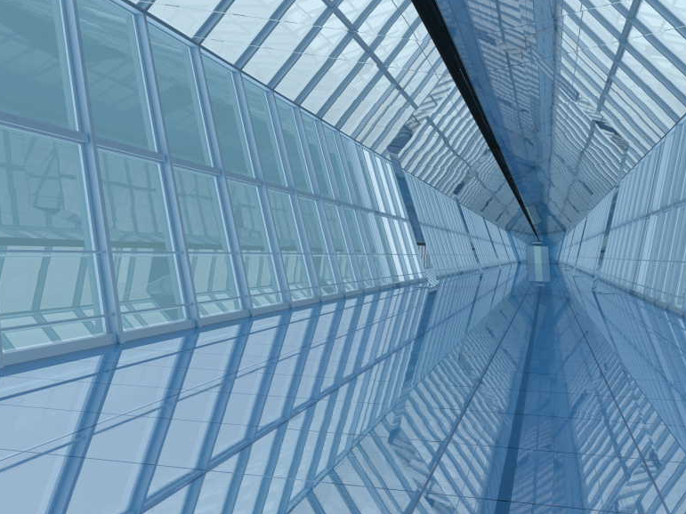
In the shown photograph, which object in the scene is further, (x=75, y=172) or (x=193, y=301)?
(x=75, y=172)

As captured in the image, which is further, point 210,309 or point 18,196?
point 18,196

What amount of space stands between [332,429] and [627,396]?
2607 mm

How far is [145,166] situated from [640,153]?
23076 millimetres

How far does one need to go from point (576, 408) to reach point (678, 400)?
0.97 metres

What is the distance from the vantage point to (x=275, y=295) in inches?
1232

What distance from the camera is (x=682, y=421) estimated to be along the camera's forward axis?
5.50 meters

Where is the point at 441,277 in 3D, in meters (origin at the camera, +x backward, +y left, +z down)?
(-34.54, -4.25, 0.76)

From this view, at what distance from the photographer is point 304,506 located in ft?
11.7

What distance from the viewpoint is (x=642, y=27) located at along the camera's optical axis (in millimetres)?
10083

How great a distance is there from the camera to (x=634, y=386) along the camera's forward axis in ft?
22.5

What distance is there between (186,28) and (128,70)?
30.0 m

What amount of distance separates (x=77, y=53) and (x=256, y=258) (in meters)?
22.6

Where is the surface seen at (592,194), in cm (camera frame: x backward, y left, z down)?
(-4261, -1365, -339)

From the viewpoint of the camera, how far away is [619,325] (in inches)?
495

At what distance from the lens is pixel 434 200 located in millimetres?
42071

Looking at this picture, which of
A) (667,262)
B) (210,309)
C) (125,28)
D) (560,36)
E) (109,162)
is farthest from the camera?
(125,28)

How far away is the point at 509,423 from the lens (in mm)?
5283

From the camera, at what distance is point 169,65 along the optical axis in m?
38.5

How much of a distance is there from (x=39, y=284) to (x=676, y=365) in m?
37.3

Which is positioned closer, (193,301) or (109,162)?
(193,301)

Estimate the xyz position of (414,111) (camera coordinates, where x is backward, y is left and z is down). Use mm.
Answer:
(-15690, -1496, -2929)

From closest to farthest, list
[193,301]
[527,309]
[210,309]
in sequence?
[193,301] → [527,309] → [210,309]
